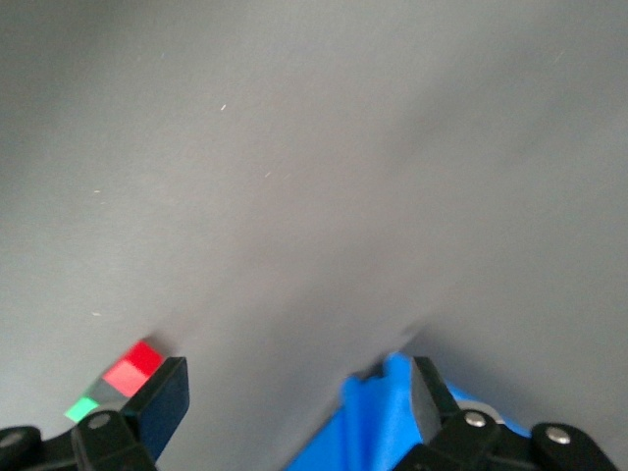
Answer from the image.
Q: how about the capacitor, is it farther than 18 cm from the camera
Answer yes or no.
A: I don't see a capacitor.
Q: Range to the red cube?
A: about 38.4 cm
